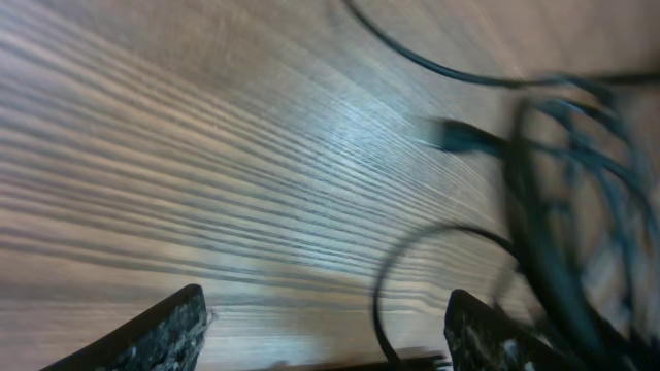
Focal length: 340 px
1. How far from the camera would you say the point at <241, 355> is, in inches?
roughly 11.4 inches
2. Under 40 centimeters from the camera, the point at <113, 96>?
yep
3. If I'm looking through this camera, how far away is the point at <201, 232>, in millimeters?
roughly 214 millimeters
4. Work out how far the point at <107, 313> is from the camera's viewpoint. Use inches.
roughly 8.2 inches
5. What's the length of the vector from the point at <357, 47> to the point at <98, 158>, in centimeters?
roughly 15.7 centimeters
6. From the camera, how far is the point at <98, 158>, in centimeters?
roughly 16.7 centimeters
